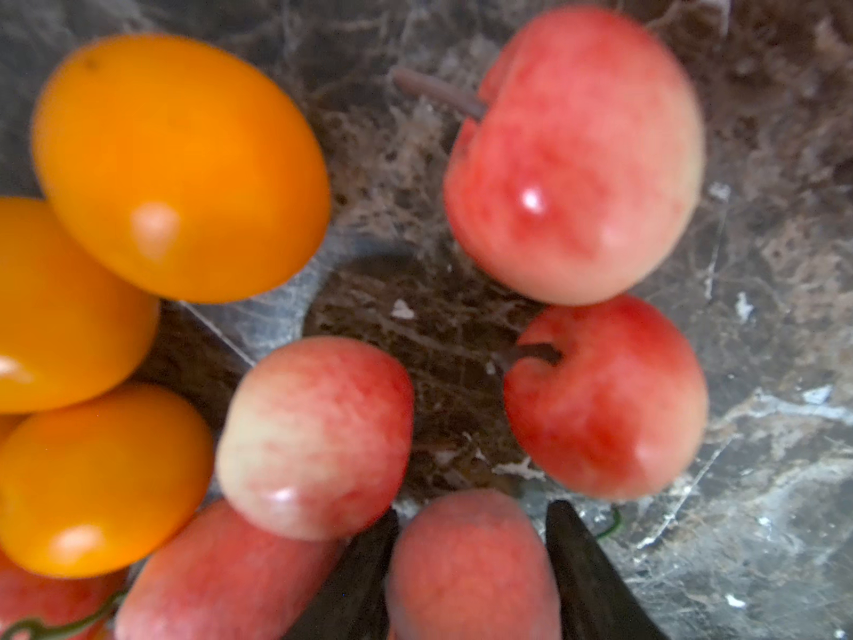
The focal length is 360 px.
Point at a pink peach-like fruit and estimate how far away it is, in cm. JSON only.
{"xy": [466, 571], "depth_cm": 6.7}
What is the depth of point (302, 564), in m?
0.072
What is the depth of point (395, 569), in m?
0.072
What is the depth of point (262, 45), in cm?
6.0
